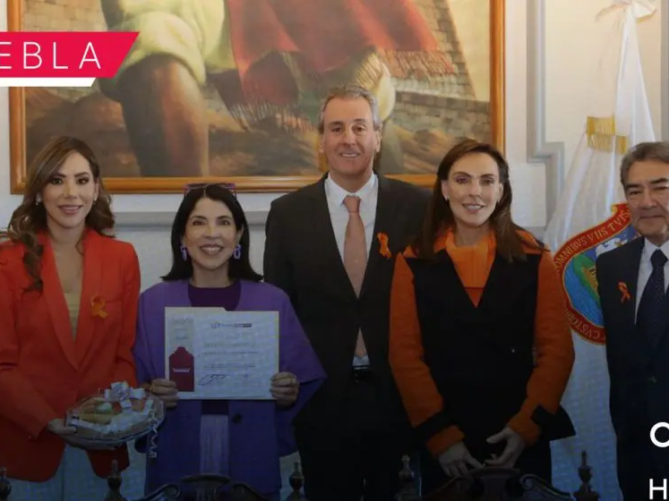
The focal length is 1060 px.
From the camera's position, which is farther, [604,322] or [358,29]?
[358,29]

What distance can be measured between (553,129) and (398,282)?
154cm

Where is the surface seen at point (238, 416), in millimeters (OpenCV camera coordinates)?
(-300, 520, 3314)

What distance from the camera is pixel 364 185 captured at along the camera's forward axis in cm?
370

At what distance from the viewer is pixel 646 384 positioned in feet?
11.1

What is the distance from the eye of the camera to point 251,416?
333 cm

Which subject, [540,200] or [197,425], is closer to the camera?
[197,425]

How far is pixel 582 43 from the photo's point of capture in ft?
15.3

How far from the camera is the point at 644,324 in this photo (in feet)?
11.2

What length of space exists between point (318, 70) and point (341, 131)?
0.99 m

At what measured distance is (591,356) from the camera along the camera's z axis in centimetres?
451

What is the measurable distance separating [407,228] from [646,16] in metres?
1.67

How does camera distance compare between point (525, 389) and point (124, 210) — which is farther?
point (124, 210)

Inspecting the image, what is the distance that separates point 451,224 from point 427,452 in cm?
75

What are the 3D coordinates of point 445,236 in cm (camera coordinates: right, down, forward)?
(36, -5, 349)

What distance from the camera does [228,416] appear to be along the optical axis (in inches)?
131

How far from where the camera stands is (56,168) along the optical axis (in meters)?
3.40

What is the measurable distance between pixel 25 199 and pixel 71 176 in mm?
174

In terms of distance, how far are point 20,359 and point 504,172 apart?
5.43ft

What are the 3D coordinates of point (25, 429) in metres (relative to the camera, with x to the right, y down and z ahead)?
(-0.95, 0.55, 3.23)

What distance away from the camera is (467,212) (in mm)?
3412
